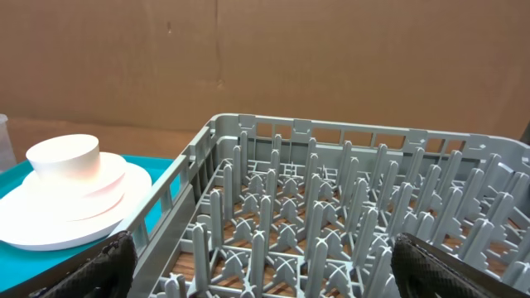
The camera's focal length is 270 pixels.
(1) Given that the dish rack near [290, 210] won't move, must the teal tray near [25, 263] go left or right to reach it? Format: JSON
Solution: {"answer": "right"}
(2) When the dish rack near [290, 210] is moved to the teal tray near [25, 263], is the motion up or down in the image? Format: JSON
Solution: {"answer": "down"}
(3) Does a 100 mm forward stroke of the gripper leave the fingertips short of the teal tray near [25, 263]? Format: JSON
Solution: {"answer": true}
